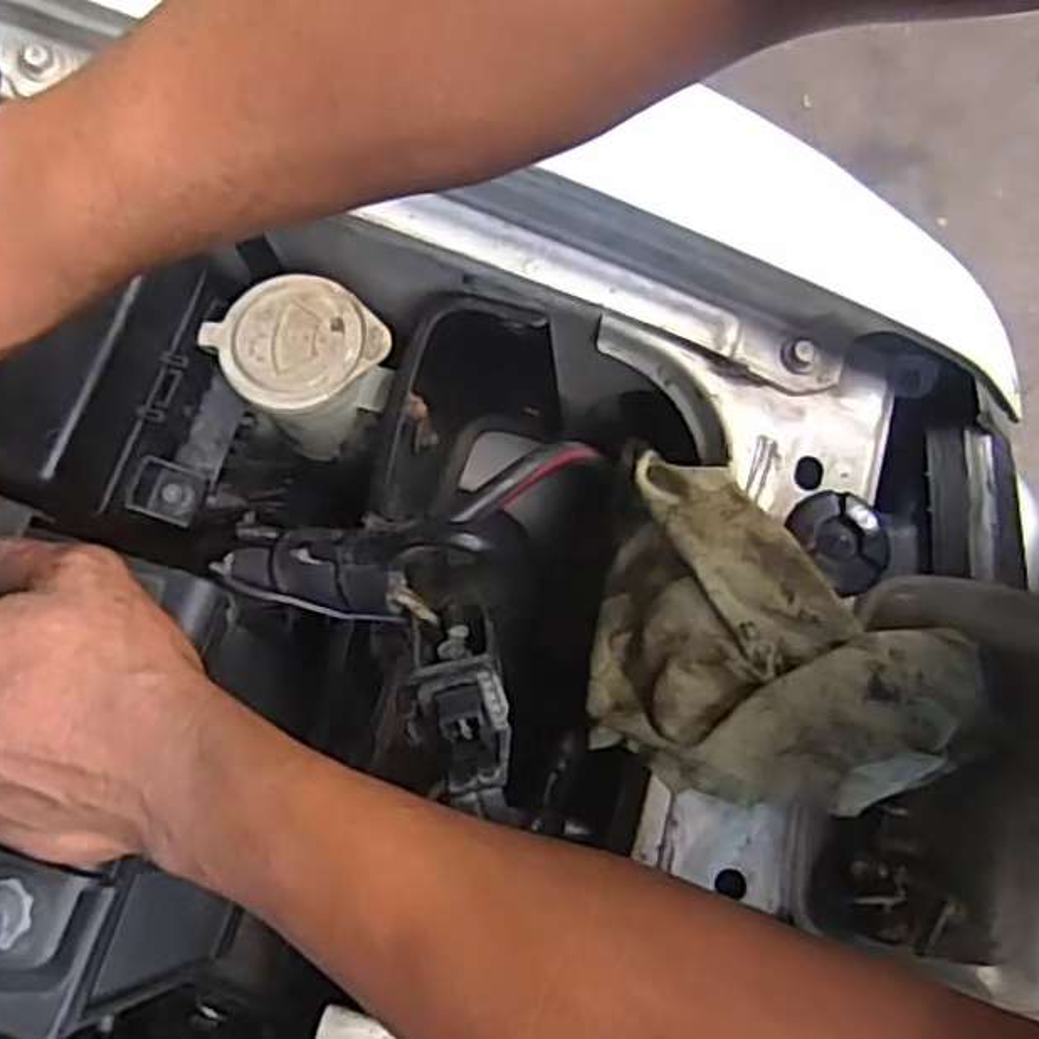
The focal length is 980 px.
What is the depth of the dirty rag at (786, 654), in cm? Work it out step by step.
Edge pixels: (600, 606), (986, 703)
True size ≈ 15.6 cm
Apparent size = √((986 - 600)² + (703 - 606)²) = 398 px
Distance from the camera = focal length × true size / apparent size = 980 × 15.6 / 398 = 38.4 cm
